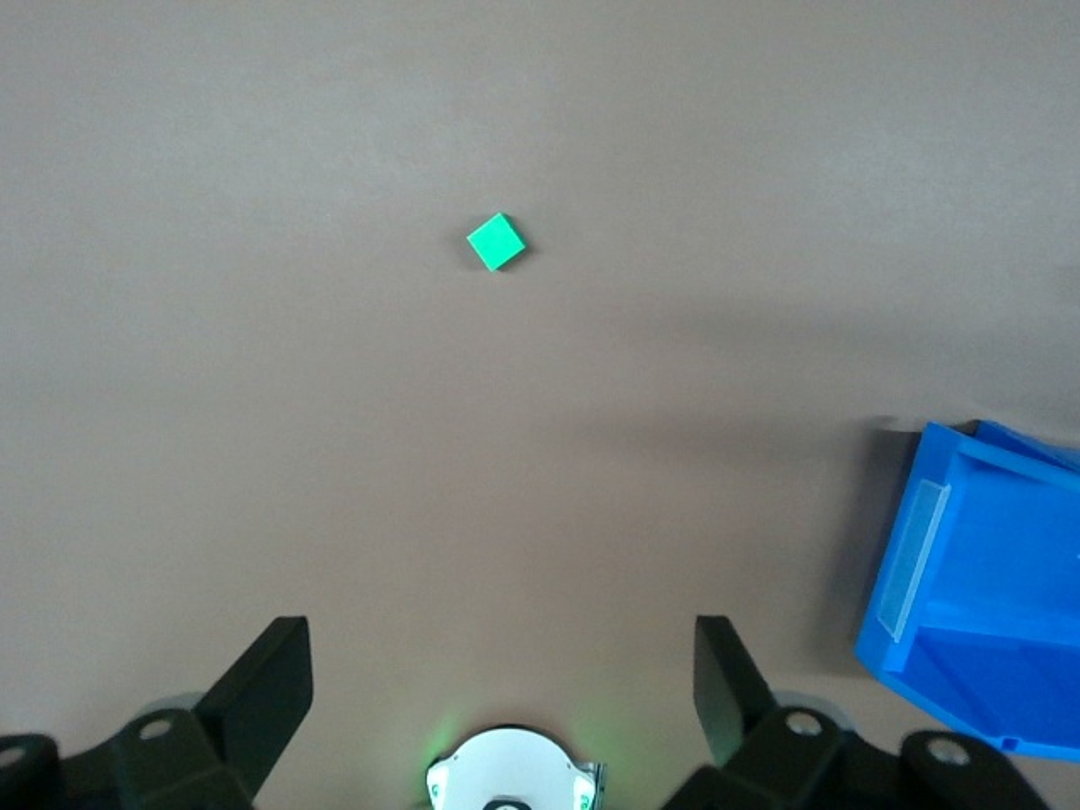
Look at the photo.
What would you say the width of the green cube seen at [496, 243] is? Tell me briefly. -> 3.7 cm
What's the camera's distance to the green cube seen at [496, 243]? Answer in a sentence. -> The camera is 55.1 cm from the green cube seen at [496, 243].
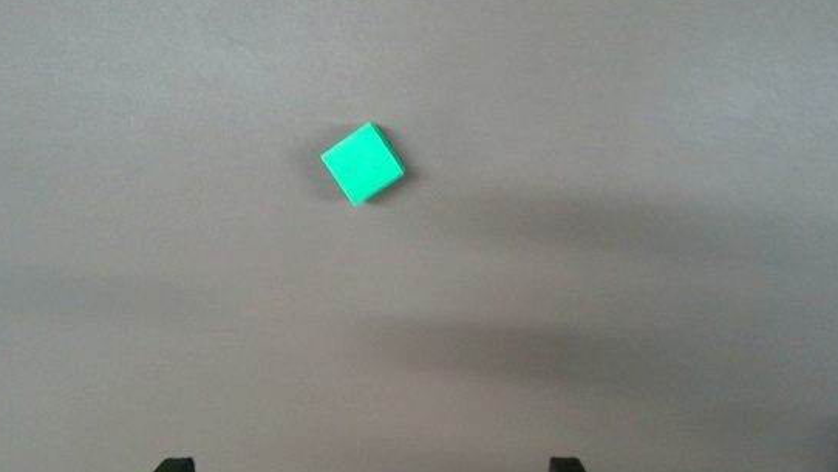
What's the camera's distance to the green cube seen at [364, 163]? Answer in a sentence. -> The camera is 34.4 cm from the green cube seen at [364, 163].
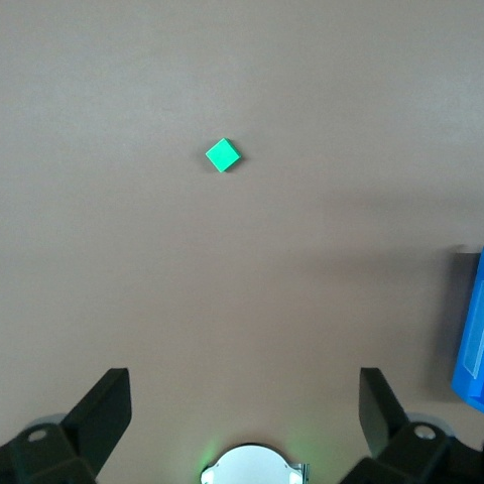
What's the camera's distance to the green cube seen at [223, 155]? Answer in a sentence. -> The camera is 55.9 cm from the green cube seen at [223, 155].
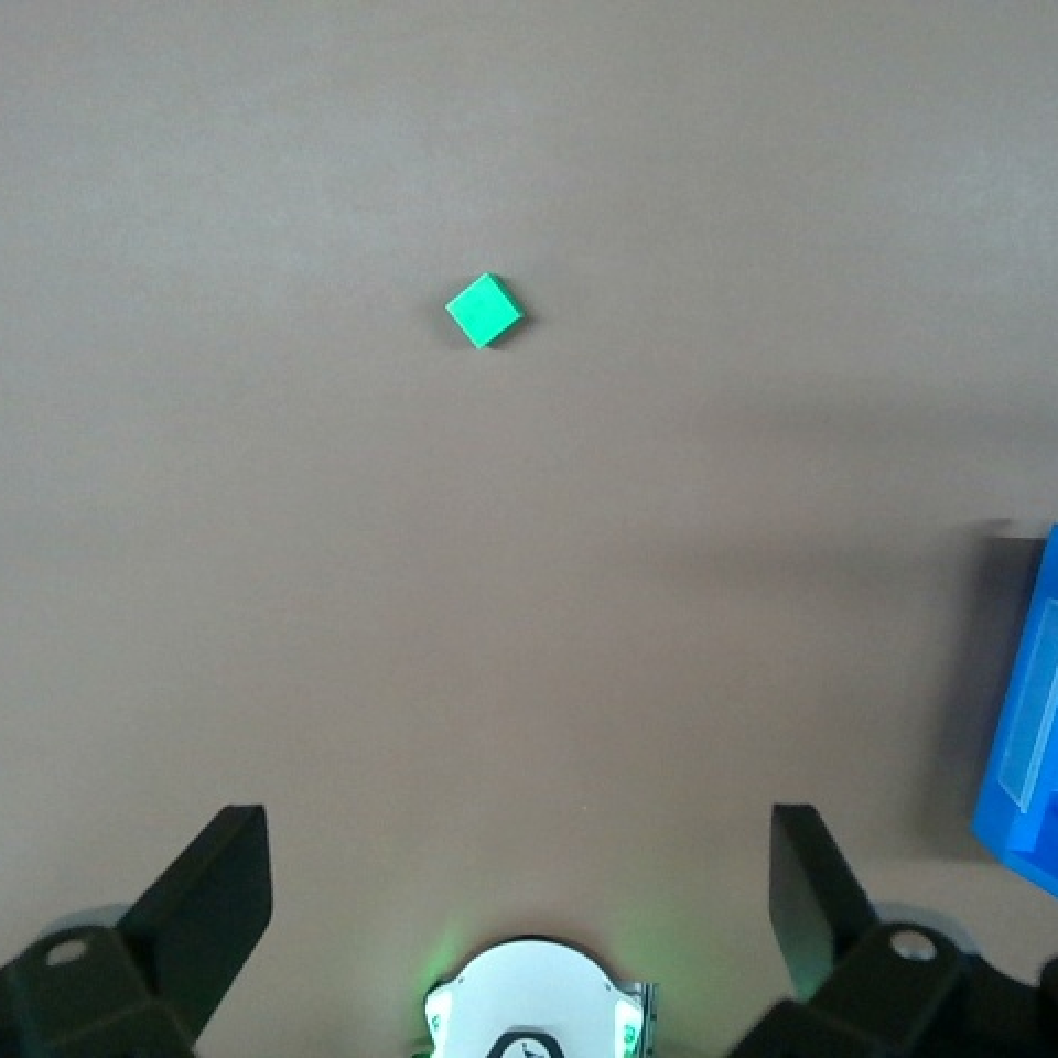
What's the camera's distance to the green cube seen at [483, 309]? Answer in a sentence. -> The camera is 55.6 cm from the green cube seen at [483, 309].
